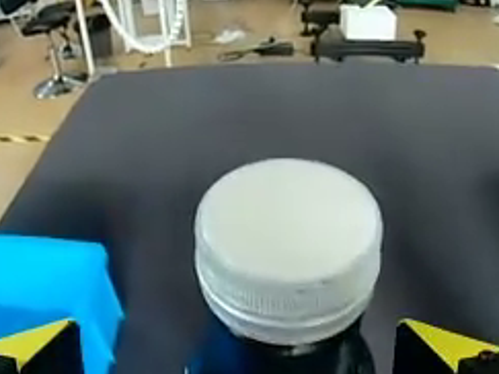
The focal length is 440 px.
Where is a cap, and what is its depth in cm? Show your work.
Position in the image: (288, 229)
Edges: (196, 251), (378, 251)
Size in pixels = 378 − 196 = 182 px
Real size ≈ 3.7 cm
Distance = focal length × real size / size in pixels = 440 × 3.7 / 182 = 8.9 cm
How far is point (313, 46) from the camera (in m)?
2.393
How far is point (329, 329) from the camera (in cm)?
8.5
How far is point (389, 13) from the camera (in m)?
2.293
